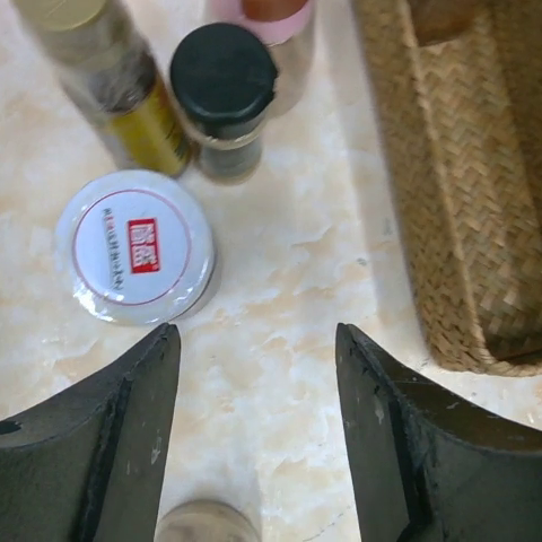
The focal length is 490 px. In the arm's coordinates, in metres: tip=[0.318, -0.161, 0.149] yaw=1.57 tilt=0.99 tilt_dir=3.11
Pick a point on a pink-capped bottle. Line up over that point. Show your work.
Pink-capped bottle: pixel (289, 47)
Where the gripper would land: (246, 333)
Gap right in the picture: about 0.016 m
Gap up in the picture: about 0.122 m
Picture right, in the arm's axes = (cos(yaw), sin(yaw)) = (cos(1.57), sin(1.57)) = (0.001, 1.000)
Picture up, in the arm's axes = (-sin(yaw), cos(yaw)) = (-1.000, 0.001)
Move = gap right * picture right + gap up * picture up = 0.016 * (0.001, 1.000) + 0.122 * (-1.000, 0.001) = (-0.122, 0.016) m
Target = tip + move = (0.318, -0.161) + (-0.122, 0.016) = (0.196, -0.145) m
Length of the move = sqrt((-0.122)^2 + 0.016^2) = 0.123 m
Lined up to begin with (within 0.02 m)? 0.123 >= 0.02, so no
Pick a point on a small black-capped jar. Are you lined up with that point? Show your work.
Small black-capped jar: pixel (223, 72)
Where the gripper would land: (246, 333)
Gap right in the picture: about -0.012 m
Gap up in the picture: about 0.098 m
Picture right, in the arm's axes = (cos(yaw), sin(yaw)) = (cos(1.57), sin(1.57)) = (0.001, 1.000)
Picture up, in the arm's axes = (-sin(yaw), cos(yaw)) = (-1.000, 0.001)
Move = gap right * picture right + gap up * picture up = -0.012 * (0.001, 1.000) + 0.098 * (-1.000, 0.001) = (-0.098, -0.012) m
Target = tip + move = (0.318, -0.161) + (-0.098, -0.012) = (0.220, -0.173) m
Length of the move = sqrt((-0.098)^2 + (-0.012)^2) = 0.099 m
Lined up (within 0.02 m)? 0.099 >= 0.02, so no
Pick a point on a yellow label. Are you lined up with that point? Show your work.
Yellow label: pixel (147, 129)
Where the gripper would land: (246, 333)
Gap right in the picture: about -0.043 m
Gap up in the picture: about 0.084 m
Picture right, in the arm's axes = (cos(yaw), sin(yaw)) = (cos(1.57), sin(1.57)) = (0.001, 1.000)
Picture up, in the arm's axes = (-sin(yaw), cos(yaw)) = (-1.000, 0.001)
Move = gap right * picture right + gap up * picture up = -0.043 * (0.001, 1.000) + 0.084 * (-1.000, 0.001) = (-0.084, -0.043) m
Target = tip + move = (0.318, -0.161) + (-0.084, -0.043) = (0.234, -0.204) m
Length of the move = sqrt((-0.084)^2 + (-0.043)^2) = 0.094 m
Lined up (within 0.02 m)? 0.094 >= 0.02, so no
